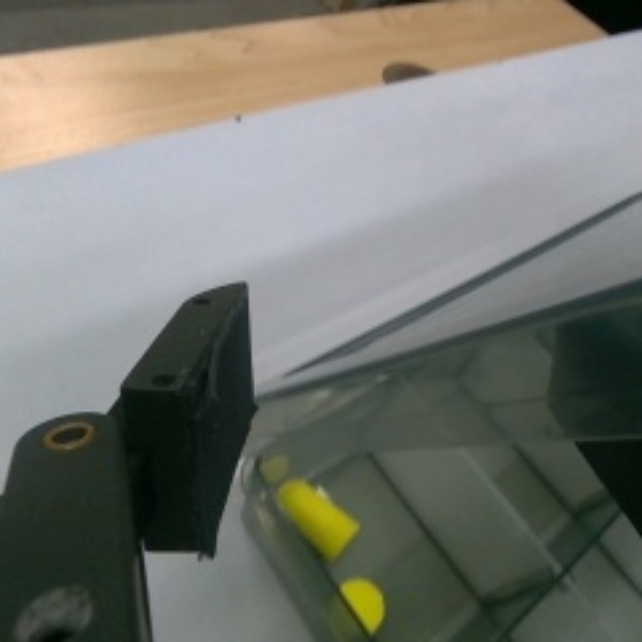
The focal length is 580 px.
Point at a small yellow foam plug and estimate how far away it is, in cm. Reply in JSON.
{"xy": [327, 525], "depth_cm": 16.1}
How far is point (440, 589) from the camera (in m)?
0.172
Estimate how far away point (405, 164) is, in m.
0.289
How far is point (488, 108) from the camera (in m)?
0.341
